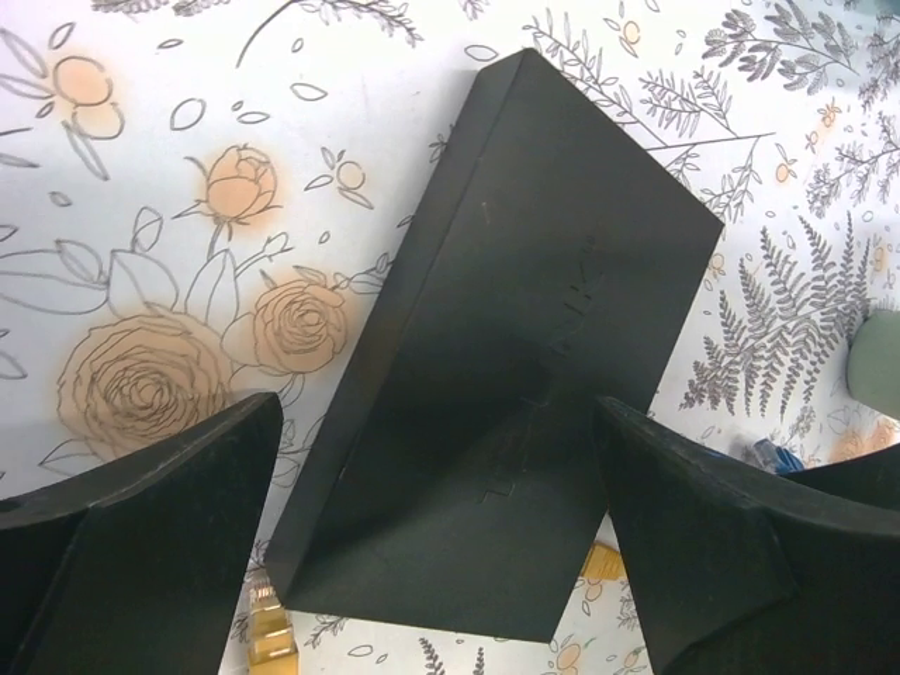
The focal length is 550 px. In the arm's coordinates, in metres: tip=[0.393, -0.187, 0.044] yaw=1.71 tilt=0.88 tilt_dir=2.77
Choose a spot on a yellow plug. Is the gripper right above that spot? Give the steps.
Yellow plug: at (273, 647)
Where the gripper would land: (434, 409)
Offset right in the picture ≈ -0.041 m
Offset up in the picture ≈ -0.067 m
Picture right, in the arm's axes = (cos(yaw), sin(yaw)) = (cos(1.71), sin(1.71)) = (-0.139, 0.990)
Picture up, in the arm's axes = (-sin(yaw), cos(yaw)) = (-0.990, -0.139)
Move = offset right × picture right + offset up × picture up = -0.041 × (-0.139, 0.990) + (-0.067) × (-0.990, -0.139) = (0.072, -0.031) m
Goal = tip + move = (0.393, -0.187) + (0.072, -0.031) = (0.465, -0.218) m
Distance to move = √(0.072² + (-0.031)²) = 0.078 m
Lined up (within 0.02 m)? 0.078 ≥ 0.02, so no
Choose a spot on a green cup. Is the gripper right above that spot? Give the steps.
Green cup: at (873, 366)
Where the gripper would land: (434, 409)
Offset right in the picture ≈ 0.271 m
Offset up in the picture ≈ -0.013 m (as if seen from straight overhead; perspective puts the point's pixel above the landing spot)
Picture right, in the arm's axes = (cos(yaw), sin(yaw)) = (cos(1.71), sin(1.71)) = (-0.139, 0.990)
Picture up, in the arm's axes = (-sin(yaw), cos(yaw)) = (-0.990, -0.139)
Move = offset right × picture right + offset up × picture up = 0.271 × (-0.139, 0.990) + (-0.013) × (-0.990, -0.139) = (-0.025, 0.270) m
Goal = tip + move = (0.393, -0.187) + (-0.025, 0.270) = (0.368, 0.083) m
Distance to move = √((-0.025)² + 0.270²) = 0.271 m
Lined up (within 0.02 m)? 0.271 ≥ 0.02, so no
